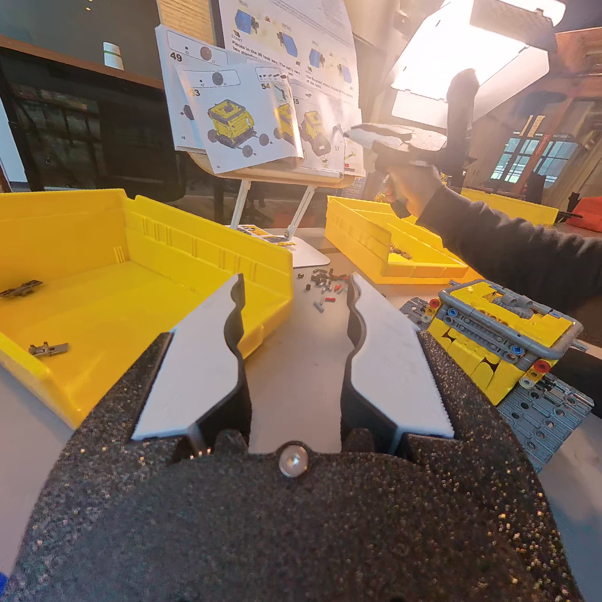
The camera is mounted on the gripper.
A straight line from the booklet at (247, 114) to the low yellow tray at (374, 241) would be 11.1 inches long.
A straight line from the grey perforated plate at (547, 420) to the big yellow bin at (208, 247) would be 14.1 inches long.
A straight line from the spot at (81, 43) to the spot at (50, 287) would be 141.8 inches long.
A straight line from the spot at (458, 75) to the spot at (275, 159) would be 9.8 inches long.
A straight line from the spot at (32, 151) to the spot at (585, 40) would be 287.8 inches long.
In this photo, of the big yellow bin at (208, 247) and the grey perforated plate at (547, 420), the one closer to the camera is the grey perforated plate.
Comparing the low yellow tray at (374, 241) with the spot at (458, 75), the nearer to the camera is the spot at (458, 75).
